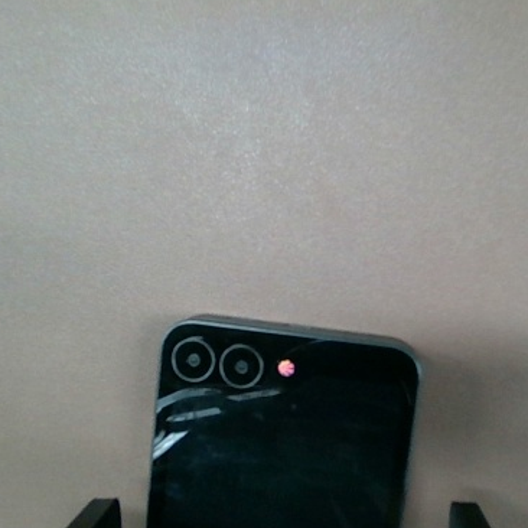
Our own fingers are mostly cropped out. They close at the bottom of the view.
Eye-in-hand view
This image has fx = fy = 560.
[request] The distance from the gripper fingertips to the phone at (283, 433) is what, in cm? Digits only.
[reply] 2.9
